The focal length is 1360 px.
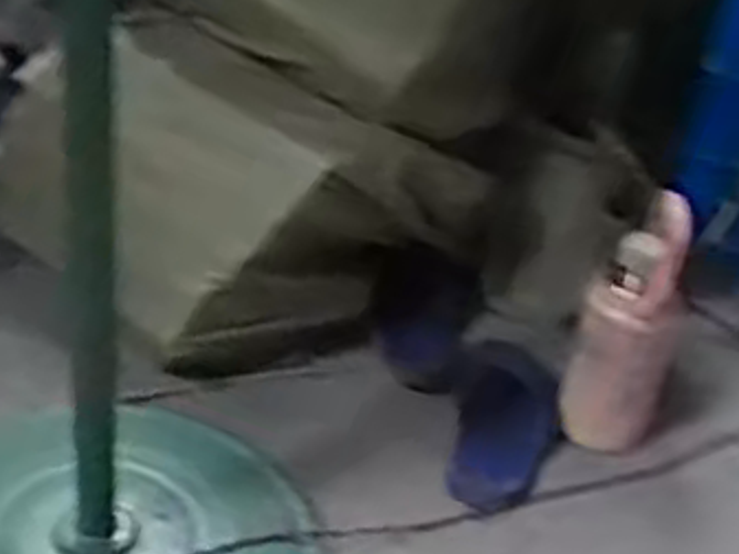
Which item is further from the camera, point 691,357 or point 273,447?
point 691,357

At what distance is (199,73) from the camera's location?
4.854ft

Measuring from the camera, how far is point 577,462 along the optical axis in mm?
1538

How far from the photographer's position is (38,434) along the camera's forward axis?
136.4cm

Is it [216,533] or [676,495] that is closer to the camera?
[216,533]

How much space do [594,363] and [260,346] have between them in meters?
0.38

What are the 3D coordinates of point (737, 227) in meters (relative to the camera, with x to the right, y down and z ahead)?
(0.486, -0.064, 1.836)

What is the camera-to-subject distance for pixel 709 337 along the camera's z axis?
1.77 metres

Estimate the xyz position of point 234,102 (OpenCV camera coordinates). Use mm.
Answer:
(-145, -187, 1457)

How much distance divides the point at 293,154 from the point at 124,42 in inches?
9.45

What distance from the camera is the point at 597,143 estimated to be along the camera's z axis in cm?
175.0

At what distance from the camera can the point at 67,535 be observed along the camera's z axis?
1238mm

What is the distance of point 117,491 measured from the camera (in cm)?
129.6

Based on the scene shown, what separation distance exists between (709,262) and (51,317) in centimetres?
89.0

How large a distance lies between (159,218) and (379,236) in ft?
0.88

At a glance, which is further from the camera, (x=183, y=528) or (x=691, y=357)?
(x=691, y=357)

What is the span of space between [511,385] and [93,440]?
0.56 meters

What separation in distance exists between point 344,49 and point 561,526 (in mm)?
579

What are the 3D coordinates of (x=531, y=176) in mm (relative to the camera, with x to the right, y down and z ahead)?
(195, -121, 1672)

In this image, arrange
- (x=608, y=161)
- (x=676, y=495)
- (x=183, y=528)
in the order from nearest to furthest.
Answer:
1. (x=183, y=528)
2. (x=676, y=495)
3. (x=608, y=161)

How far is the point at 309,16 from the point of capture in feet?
4.89

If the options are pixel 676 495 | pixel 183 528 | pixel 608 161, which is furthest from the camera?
pixel 608 161

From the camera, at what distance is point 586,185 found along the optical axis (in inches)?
66.68
